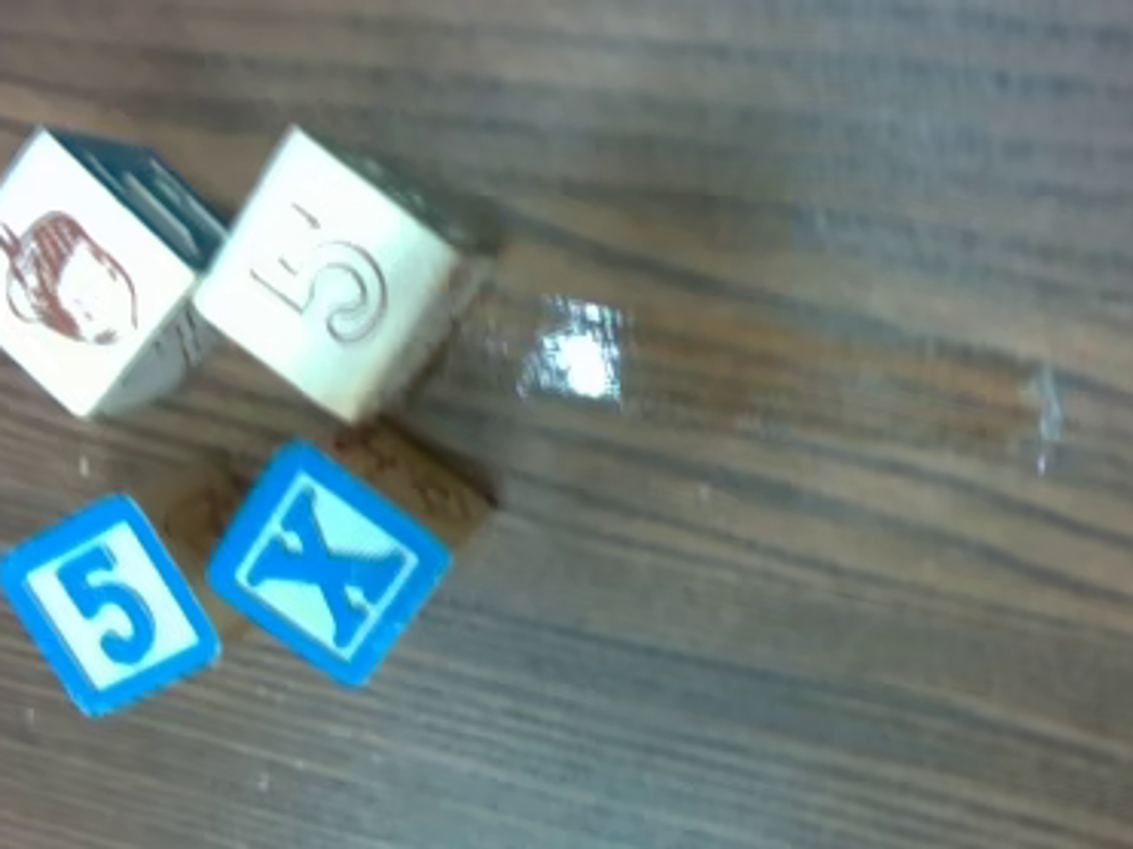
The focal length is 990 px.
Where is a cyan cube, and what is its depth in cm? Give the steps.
Pixel: (90, 581)
Edges: (58, 523), (152, 687)
Size in the image = sqrt((152 - 58)^2 + (687 - 523)^2) = 189 px
Physical size ≈ 3.0 cm
Depth = focal length * physical size / size in the image = 990 * 3.0 / 189 = 15.7 cm
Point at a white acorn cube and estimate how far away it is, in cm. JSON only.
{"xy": [83, 255], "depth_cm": 14.5}
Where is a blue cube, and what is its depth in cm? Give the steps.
Pixel: (328, 566)
Edges: (244, 505), (408, 622)
Size in the image = sqrt((408 - 244)^2 + (622 - 505)^2) = 201 px
Physical size ≈ 3.1 cm
Depth = focal length * physical size / size in the image = 990 * 3.1 / 201 = 15.3 cm
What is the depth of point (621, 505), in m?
0.18
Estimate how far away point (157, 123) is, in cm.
16.9
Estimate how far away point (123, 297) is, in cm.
14.6
